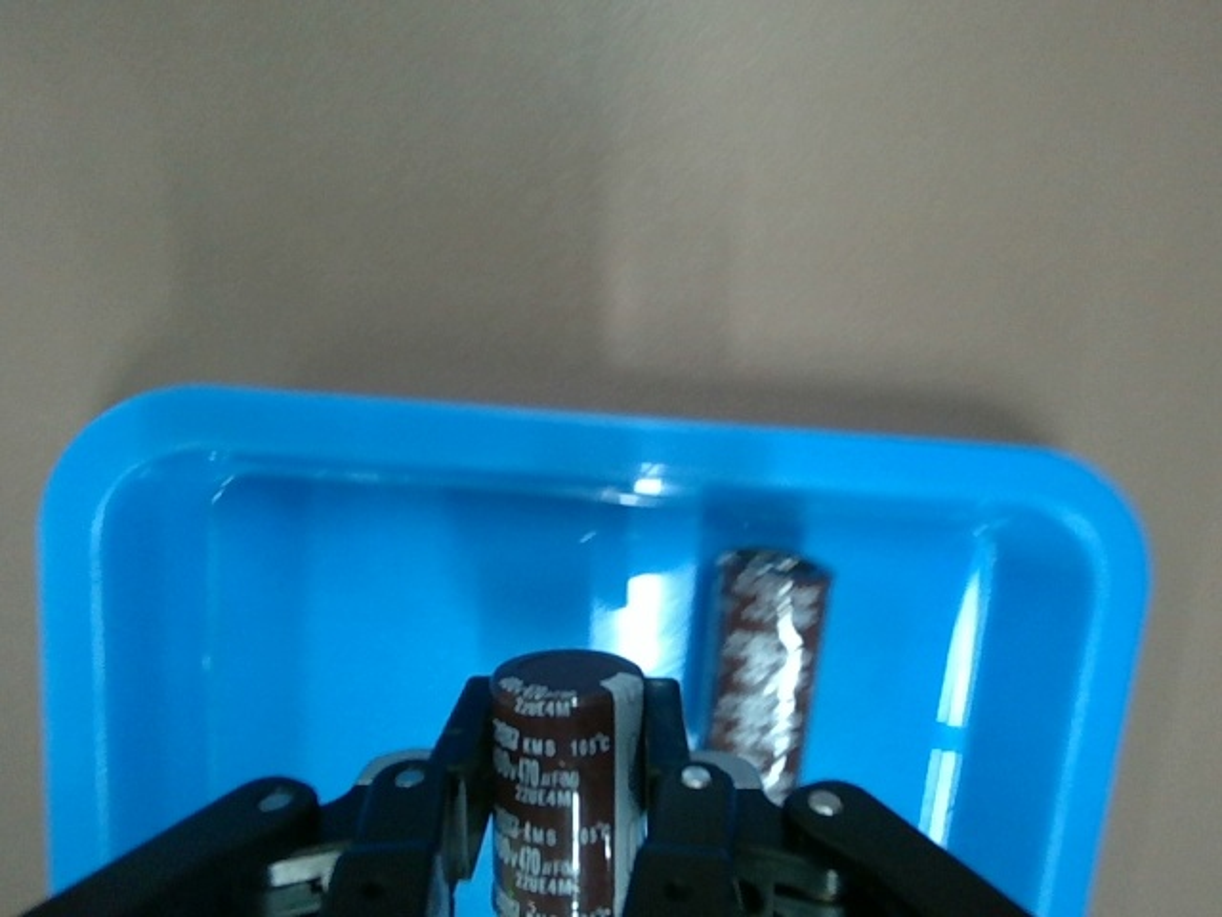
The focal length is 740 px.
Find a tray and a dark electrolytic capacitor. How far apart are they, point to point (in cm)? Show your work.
Tray: at (281, 574), depth ≈ 19.5 cm
Dark electrolytic capacitor: at (770, 591), depth ≈ 18.1 cm
Difference across the image ≈ 12.6 cm
Depth difference = 19.5 - 18.1 = 1.4 cm
Straight-line distance = √(difference across the image² + depth difference²) = √(12.6² + 1.4²) = 12.7 cm
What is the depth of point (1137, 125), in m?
0.197
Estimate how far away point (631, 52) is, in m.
0.184
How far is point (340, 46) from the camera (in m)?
0.178
